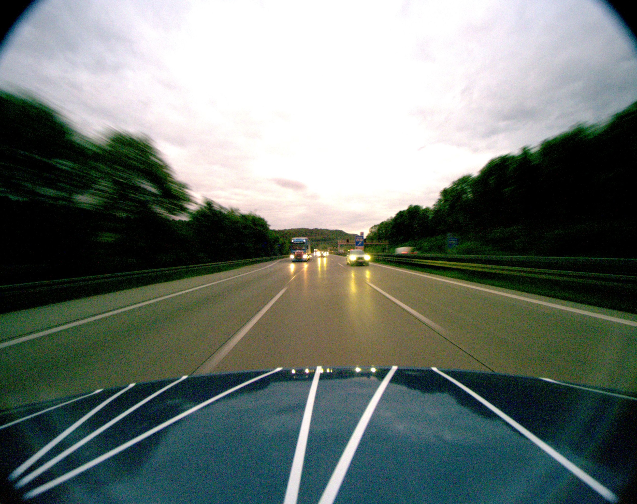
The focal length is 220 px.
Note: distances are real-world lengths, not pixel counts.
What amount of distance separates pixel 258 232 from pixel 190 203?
75.5 ft

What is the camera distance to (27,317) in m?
6.35

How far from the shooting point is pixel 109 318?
6.02 meters

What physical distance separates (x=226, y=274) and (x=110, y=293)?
839 centimetres

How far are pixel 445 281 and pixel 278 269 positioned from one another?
14.3 m

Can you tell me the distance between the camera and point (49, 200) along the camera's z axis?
1286 cm

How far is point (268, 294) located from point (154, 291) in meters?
6.00

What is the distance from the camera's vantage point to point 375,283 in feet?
35.7

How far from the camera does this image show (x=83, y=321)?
19.0ft

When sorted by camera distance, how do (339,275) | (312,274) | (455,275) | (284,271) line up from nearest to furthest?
(455,275) < (339,275) < (312,274) < (284,271)

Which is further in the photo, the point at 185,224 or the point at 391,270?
the point at 185,224

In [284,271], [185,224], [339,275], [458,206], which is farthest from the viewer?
[458,206]

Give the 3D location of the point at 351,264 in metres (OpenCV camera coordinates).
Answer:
(3.63, 1.14, 25.83)

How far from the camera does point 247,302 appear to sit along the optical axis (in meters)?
7.61

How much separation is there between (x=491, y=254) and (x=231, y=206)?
121 ft

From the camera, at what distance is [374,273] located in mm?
15899

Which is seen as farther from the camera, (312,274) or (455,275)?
(312,274)

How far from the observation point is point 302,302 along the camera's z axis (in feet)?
24.4

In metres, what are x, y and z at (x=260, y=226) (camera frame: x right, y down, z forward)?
(-13.07, -6.19, 49.36)

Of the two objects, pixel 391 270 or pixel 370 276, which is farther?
pixel 391 270

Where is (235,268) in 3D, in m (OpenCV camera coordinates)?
(-8.85, 1.44, 23.36)

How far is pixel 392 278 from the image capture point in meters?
12.9

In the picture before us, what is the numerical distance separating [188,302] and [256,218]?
42.2 metres
